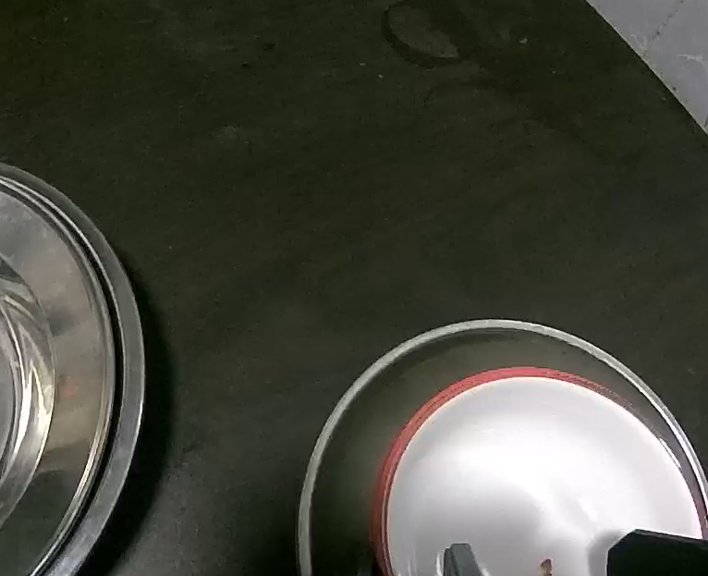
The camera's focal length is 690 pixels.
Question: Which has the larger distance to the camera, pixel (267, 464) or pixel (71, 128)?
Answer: Pixel (71, 128) sits farther back.

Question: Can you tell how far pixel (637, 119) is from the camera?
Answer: Pixel (637, 119) sits about 36.3 centimeters away.

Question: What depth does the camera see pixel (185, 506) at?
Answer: The camera is 20.5 centimeters from pixel (185, 506).

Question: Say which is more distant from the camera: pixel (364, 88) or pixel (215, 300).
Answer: Pixel (364, 88), it's more distant.

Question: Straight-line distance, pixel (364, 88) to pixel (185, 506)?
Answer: It's about 20.4 centimeters.

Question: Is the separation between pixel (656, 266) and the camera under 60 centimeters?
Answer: yes

